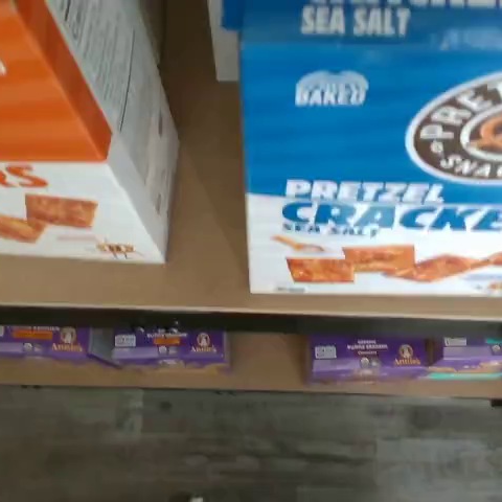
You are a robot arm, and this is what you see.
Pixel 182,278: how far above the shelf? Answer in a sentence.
It's 0.000 metres up.
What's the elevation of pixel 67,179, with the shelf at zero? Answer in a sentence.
Its height is 0.117 metres.
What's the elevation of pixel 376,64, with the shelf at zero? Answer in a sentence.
It's 0.203 metres up.
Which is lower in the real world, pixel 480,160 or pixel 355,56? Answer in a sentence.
Pixel 480,160 is lower.
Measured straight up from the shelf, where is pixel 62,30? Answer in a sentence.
It's 0.183 metres up.
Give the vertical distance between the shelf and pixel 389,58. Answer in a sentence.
It's 0.205 metres up.
